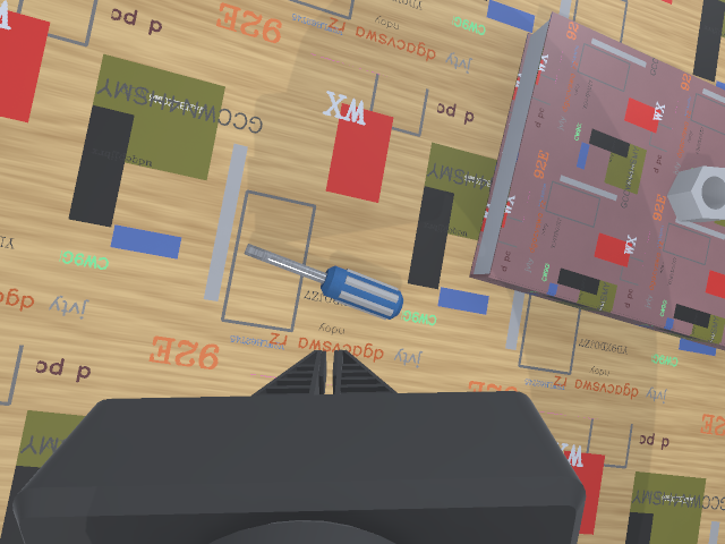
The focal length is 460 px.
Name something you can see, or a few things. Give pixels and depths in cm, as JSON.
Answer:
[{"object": "nut", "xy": [691, 197], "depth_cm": 28.3}, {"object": "book", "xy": [606, 186], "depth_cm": 28.7}, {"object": "screwdriver", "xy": [342, 285], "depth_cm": 25.4}]

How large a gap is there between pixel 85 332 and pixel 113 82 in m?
0.133

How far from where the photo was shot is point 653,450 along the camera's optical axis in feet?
1.066

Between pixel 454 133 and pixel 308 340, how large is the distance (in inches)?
6.20

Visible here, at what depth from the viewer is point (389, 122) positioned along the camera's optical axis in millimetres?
281

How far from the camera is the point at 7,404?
0.761 ft

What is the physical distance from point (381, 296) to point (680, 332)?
0.203 metres

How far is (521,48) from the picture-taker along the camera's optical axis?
30.3cm

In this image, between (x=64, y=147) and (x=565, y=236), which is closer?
(x=64, y=147)

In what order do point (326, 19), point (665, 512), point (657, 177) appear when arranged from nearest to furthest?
point (326, 19)
point (657, 177)
point (665, 512)

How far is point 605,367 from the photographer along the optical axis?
0.316 m

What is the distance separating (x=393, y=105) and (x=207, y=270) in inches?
5.80

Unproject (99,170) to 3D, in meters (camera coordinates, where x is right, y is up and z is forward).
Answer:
(-0.139, 0.053, 0.243)

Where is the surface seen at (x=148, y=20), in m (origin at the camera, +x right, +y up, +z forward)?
(-0.115, 0.136, 0.249)

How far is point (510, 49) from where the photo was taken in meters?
0.301

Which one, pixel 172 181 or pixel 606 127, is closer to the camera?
pixel 172 181

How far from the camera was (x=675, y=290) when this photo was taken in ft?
0.981

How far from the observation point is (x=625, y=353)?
320 mm
